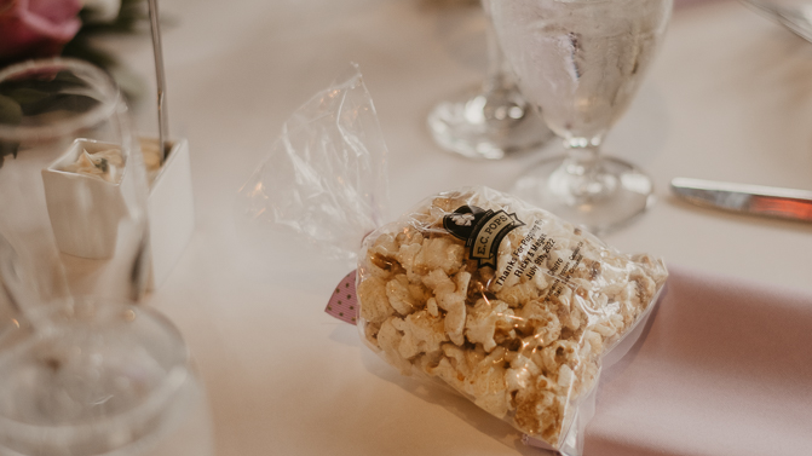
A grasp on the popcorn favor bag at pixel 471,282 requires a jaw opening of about 8.3 cm.
